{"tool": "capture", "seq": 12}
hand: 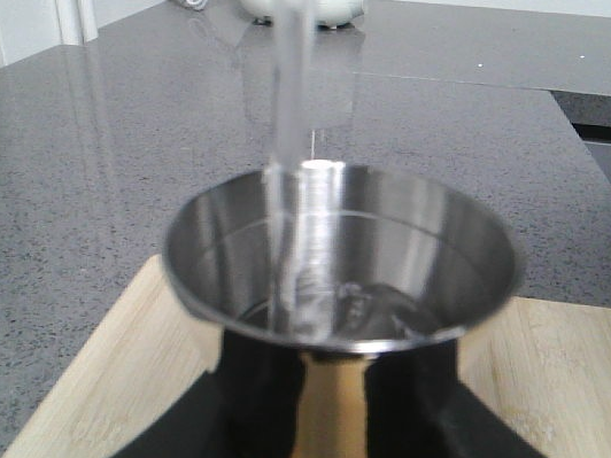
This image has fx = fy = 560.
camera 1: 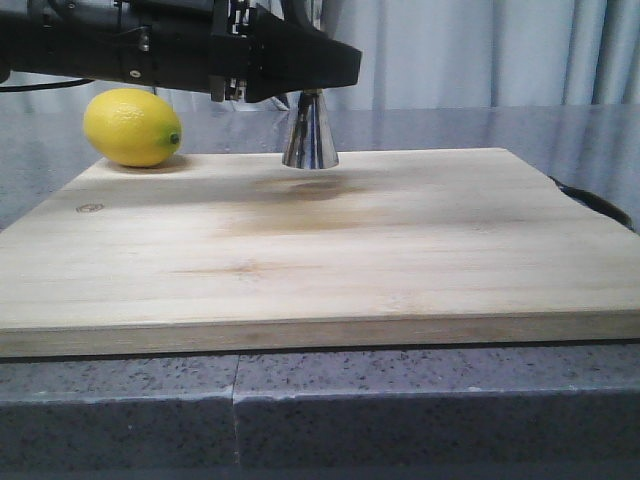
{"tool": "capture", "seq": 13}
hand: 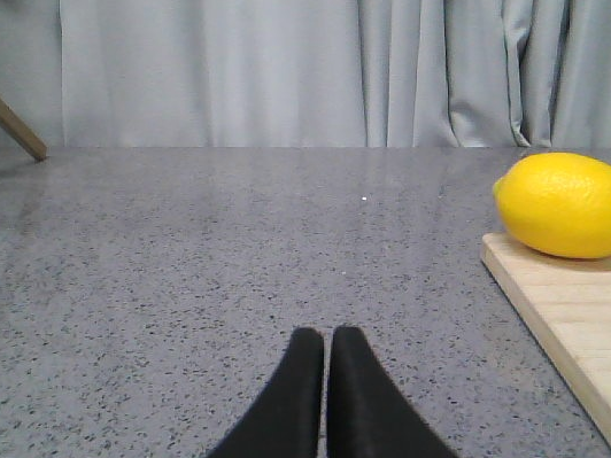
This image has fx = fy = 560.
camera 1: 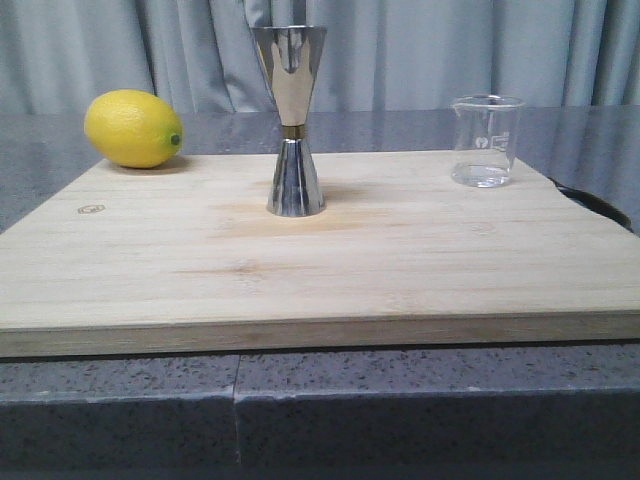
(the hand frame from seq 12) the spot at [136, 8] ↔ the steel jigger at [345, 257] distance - 94.4 cm
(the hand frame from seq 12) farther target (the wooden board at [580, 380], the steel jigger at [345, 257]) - The wooden board
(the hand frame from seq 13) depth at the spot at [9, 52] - 66.7 cm
